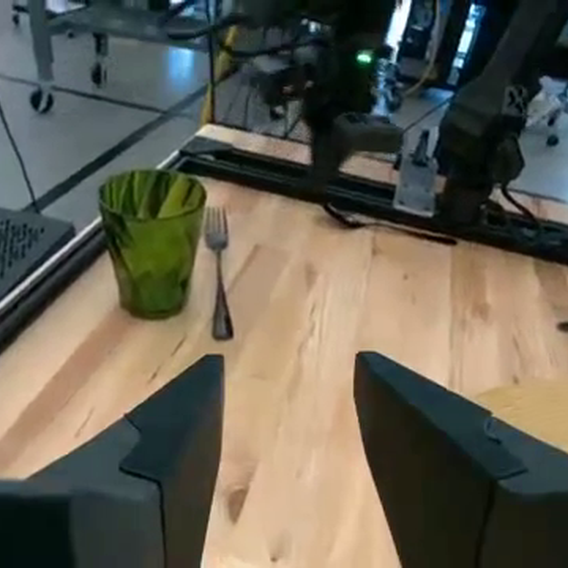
Operator: How long do you think the green cup at column 152, row 198 is? [centimetres] No need to be exact.
Robot: roughly 13 centimetres
Operator: Could you tell me the width of the green cup at column 152, row 198? [centimetres] No need to be exact.
Robot: roughly 7 centimetres
Operator: depth of the green cup at column 152, row 198
[centimetres] No need to be exact.
Robot: roughly 47 centimetres
